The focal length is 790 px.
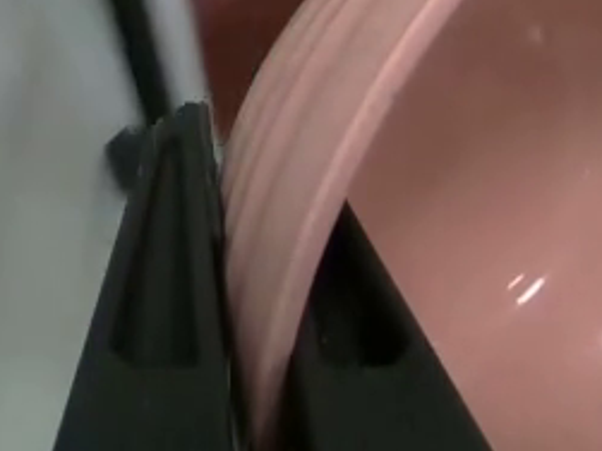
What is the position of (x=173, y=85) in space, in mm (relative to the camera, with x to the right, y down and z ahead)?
(-34, -38, 210)

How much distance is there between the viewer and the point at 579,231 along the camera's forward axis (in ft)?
0.54

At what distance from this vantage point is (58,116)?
18.8 centimetres

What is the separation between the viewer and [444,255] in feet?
0.52

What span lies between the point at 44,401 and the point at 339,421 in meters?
0.17

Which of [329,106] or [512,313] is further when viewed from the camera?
[512,313]

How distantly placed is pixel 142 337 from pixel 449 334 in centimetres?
8.6

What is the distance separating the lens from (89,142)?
7.95 inches

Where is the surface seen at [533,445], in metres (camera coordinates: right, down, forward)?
(0.044, 0.042, 0.164)

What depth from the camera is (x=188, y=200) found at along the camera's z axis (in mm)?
101

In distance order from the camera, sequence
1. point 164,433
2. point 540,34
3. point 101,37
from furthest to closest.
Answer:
point 101,37, point 540,34, point 164,433

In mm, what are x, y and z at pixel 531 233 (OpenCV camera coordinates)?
(44, 2, 164)

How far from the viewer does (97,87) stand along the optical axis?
7.69 inches

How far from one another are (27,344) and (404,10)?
166 mm

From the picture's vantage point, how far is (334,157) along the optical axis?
0.08 m

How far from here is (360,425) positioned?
0.08 meters

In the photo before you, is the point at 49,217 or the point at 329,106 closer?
the point at 329,106

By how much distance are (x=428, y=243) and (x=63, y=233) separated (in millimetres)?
102

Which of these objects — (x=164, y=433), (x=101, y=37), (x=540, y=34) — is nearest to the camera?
(x=164, y=433)

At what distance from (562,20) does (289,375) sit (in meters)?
0.09

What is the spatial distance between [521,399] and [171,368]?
0.10m

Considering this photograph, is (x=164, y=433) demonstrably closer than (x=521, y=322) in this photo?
Yes

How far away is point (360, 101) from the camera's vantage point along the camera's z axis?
0.08 metres
